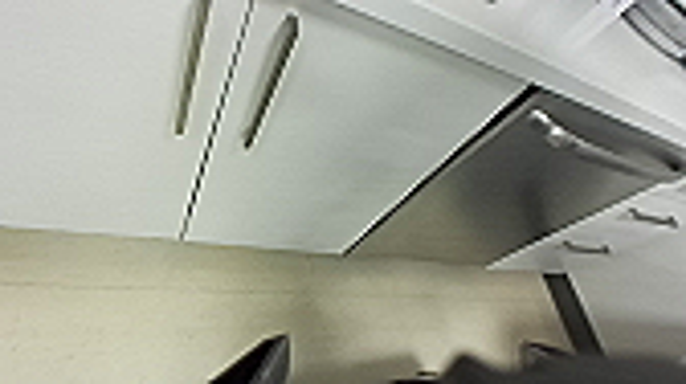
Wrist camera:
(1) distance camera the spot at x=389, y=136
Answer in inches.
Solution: 27.6in or so.
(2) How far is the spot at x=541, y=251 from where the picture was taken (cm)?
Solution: Estimated at 137.9cm.
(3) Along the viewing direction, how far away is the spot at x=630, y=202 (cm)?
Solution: It's 109.6cm away.
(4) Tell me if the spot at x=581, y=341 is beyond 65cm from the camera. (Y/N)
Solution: Y
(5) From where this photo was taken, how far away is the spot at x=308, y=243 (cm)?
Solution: The spot at x=308, y=243 sits about 107.6cm away.
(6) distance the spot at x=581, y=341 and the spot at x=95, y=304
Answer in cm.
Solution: Somewhere around 178.6cm.
